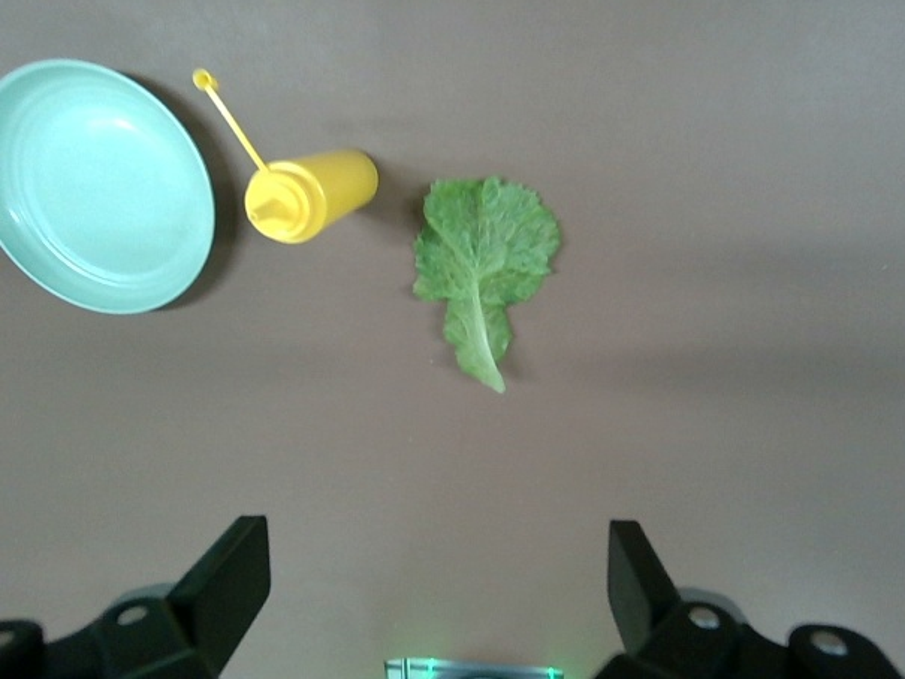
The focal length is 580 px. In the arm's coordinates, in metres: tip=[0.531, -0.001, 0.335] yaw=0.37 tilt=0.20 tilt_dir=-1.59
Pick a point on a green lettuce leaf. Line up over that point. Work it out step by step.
Green lettuce leaf: at (486, 244)
Where the gripper would land: (494, 278)
Offset right in the picture ≈ -0.006 m
Offset up in the picture ≈ 0.028 m
Picture right, in the arm's axes = (cos(yaw), sin(yaw)) = (cos(0.37), sin(0.37)) = (0.932, 0.362)
Picture up, in the arm's axes = (-sin(yaw), cos(yaw)) = (-0.362, 0.932)
Move = offset right × picture right + offset up × picture up = -0.006 × (0.932, 0.362) + 0.028 × (-0.362, 0.932) = (-0.016, 0.024) m
New position = tip + move = (0.531, -0.001) + (-0.016, 0.024) = (0.515, 0.023) m
Distance to move = √((-0.016)² + 0.024²) = 0.029 m
Lined up to begin with (within 0.02 m)? 0.029 ≥ 0.02, so no
